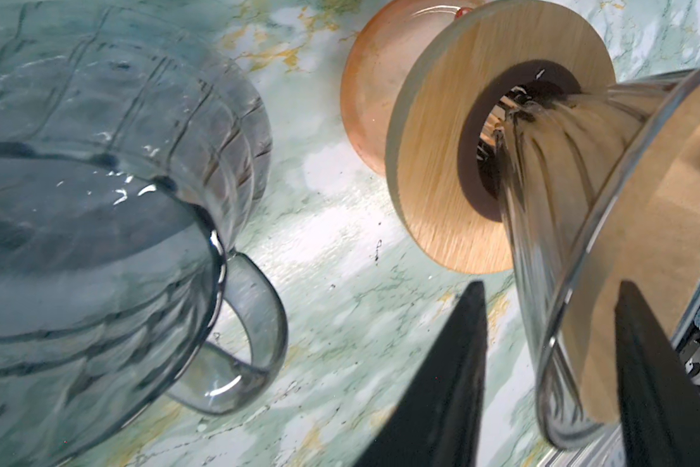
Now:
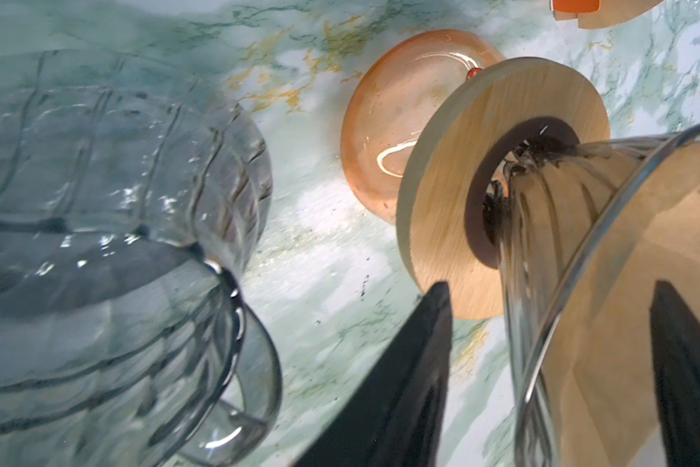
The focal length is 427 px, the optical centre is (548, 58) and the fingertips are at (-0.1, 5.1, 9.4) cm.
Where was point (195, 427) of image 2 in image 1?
[183, 368]
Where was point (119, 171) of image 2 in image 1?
[102, 118]
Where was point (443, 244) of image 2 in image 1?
[435, 192]
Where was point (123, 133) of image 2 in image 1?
[109, 83]
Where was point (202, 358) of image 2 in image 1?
[193, 306]
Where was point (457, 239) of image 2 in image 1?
[451, 187]
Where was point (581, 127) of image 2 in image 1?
[582, 73]
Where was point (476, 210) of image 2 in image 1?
[470, 158]
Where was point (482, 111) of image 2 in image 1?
[470, 51]
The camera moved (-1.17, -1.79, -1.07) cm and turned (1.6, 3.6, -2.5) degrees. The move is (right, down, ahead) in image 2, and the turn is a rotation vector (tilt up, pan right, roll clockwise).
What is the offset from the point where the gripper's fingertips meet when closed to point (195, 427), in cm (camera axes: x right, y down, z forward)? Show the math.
Match in image 1: (183, 368)
Lens distortion: small
Corrected for the turn = (183, 368) rotated by (-1.6, -3.6, 2.5) degrees = (110, 388)
Shift in x = 110 − 195 = -85 px
Pixels from centre = 110 − 548 = -438 px
Depth = (focal length × move right − pixels from centre × move ahead) ÷ shift = (427 × (-1.17) − (-438) × (-1.07)) ÷ (-85) = (-499.59 − 468.66) ÷ (-85) = -968.25 ÷ (-85) = 11.4 cm
Right of the camera ≈ -9.5 cm
Down from the camera ≈ 9.2 cm
From the fingertips = (right, down, depth) − fingertips = (-9.5, 9.2, 11.4) − (-0.1, 5.1, 9.4) = (-9.4, 4.1, 2.0) cm
Between the fingers? no
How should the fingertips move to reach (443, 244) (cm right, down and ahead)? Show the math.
Match in image 1: (435, 192)
Lens distortion: small
Corrected for the turn = (435, 192) rotated by (-1.6, -3.6, 2.5) degrees = (398, 202)
Shift in x = 398 − 443 = -45 px
Pixels from centre = 398 − 548 = -150 px
Depth = (focal length × move right − pixels from centre × move ahead) ÷ shift = (427 × (-1.17) − (-150) × (-1.07)) ÷ (-45) = (-499.59 − 160.5) ÷ (-45) = -660.09 ÷ (-45) = 14.7 cm
Right of the camera ≈ -3.6 cm
Down from the camera ≈ 6.0 cm
From the fingertips = (right, down, depth) − fingertips = (-3.6, 6.0, 14.7) − (-0.1, 5.1, 9.4) = (-3.5, 0.9, 5.3) cm
Between the fingers? no
